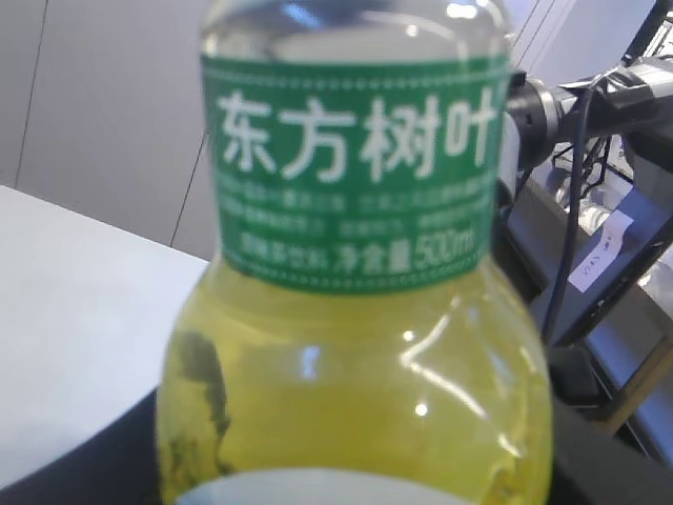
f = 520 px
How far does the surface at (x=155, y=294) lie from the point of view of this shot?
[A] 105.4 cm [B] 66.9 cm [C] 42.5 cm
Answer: B
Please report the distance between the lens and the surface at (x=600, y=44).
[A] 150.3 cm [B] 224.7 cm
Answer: A
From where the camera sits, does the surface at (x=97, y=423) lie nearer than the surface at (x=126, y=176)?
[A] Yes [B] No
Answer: A
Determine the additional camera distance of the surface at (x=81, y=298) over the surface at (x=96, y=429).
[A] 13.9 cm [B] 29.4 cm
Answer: A
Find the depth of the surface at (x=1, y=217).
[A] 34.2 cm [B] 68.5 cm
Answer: B
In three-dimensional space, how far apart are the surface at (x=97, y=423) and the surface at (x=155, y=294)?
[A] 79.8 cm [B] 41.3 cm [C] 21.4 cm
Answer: C
